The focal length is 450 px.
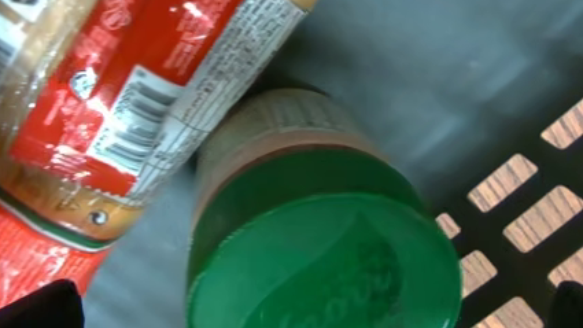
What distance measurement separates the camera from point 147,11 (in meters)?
0.113

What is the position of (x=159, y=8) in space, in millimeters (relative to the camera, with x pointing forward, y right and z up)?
(113, -34, 40)

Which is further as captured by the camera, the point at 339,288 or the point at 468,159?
the point at 468,159

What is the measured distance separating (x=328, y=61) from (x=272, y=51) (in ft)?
0.114

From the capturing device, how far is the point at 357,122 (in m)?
0.170

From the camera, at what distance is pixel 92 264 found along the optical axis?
15.5 cm

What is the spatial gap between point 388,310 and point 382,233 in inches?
0.81

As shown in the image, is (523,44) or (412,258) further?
(523,44)

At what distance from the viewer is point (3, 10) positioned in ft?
0.389

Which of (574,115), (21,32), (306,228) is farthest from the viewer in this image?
(574,115)

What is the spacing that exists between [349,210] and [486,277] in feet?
0.276

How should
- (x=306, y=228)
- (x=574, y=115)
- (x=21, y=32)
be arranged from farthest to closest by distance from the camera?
(x=574, y=115) → (x=21, y=32) → (x=306, y=228)

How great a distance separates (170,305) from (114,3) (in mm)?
138

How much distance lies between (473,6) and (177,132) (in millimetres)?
118

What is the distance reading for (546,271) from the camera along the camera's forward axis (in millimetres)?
139

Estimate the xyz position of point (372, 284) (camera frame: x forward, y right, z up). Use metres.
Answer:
(0.102, 0.019, -0.027)

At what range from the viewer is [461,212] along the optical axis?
17.6 centimetres

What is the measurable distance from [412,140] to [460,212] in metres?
0.034

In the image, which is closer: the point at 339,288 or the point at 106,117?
the point at 339,288

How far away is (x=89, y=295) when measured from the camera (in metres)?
0.196

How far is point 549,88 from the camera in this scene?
17.5 cm

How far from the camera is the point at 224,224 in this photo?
0.101 meters

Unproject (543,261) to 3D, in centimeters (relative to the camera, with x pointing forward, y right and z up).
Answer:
(14.1, 8.2, -3.1)
